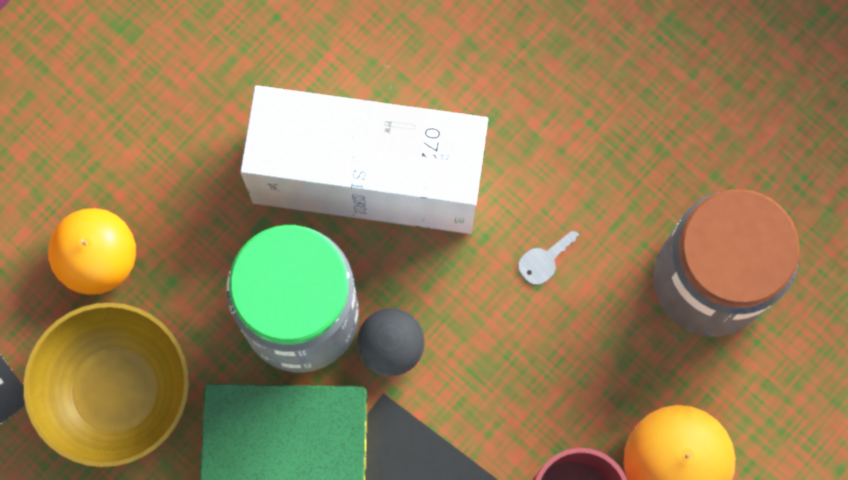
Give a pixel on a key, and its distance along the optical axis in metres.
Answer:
(543, 261), 1.333 metres

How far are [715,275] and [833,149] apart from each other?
0.205 m

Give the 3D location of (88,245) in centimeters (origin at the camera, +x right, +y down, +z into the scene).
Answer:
(-23.5, 0.4, 127.9)

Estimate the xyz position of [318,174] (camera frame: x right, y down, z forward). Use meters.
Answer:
(-0.072, -0.045, 1.247)

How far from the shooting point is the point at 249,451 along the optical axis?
4.200ft

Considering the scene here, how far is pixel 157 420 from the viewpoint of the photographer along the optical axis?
1.300 metres

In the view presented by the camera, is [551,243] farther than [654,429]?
Yes

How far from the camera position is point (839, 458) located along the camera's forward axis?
1308mm

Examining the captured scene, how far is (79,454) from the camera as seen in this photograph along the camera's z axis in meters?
1.276

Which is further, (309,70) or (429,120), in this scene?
(309,70)

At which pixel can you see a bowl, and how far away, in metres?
[106,384], 1.313 metres

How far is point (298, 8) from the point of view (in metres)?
1.374

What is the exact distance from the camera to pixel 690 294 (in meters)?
1.225

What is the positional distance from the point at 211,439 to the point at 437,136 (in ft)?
0.872

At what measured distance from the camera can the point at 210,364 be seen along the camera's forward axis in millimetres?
1320

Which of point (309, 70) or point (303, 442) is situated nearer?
point (303, 442)

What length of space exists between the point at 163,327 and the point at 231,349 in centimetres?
6.1

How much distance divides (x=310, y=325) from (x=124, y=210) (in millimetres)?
226

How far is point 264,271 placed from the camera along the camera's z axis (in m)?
1.195
